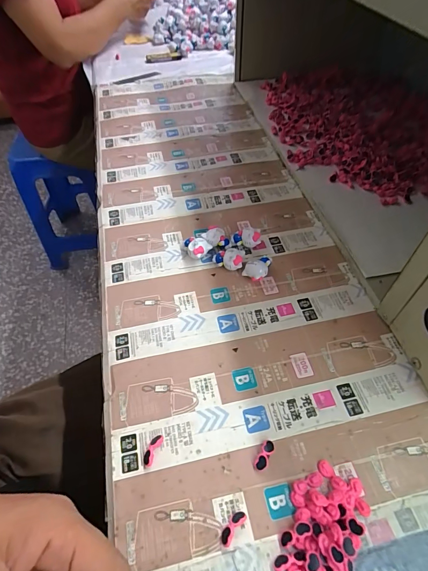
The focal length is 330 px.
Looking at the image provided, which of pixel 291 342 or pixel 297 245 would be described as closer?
pixel 291 342

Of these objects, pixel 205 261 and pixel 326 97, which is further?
pixel 326 97

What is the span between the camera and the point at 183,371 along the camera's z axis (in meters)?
0.307

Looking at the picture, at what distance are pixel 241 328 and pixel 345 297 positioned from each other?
120mm

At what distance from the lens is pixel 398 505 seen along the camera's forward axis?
245mm

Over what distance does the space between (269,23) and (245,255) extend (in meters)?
0.475

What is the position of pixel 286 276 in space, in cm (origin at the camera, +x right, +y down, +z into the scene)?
(8.1, -1.0, 37.7)

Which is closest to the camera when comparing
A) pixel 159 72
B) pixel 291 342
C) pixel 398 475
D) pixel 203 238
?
pixel 398 475

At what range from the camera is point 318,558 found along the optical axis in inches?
8.61

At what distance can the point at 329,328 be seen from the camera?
1.103 ft

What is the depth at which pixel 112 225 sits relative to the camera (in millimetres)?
436

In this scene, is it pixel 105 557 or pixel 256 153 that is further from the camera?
pixel 256 153

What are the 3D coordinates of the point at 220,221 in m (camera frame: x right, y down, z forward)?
(0.009, -0.084, 0.438)

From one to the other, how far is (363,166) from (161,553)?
0.487 metres

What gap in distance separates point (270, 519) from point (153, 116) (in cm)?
62.8

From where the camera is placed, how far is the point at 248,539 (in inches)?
9.17

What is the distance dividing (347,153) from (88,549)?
1.718ft

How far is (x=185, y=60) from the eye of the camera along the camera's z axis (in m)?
0.792

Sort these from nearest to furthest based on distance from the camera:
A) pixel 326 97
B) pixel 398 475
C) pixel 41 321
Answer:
1. pixel 398 475
2. pixel 326 97
3. pixel 41 321

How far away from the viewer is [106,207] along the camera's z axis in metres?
0.455

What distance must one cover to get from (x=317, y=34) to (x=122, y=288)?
1.901 ft

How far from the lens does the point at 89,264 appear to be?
4.573 feet

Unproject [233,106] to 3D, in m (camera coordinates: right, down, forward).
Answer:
(0.038, -0.343, 0.641)
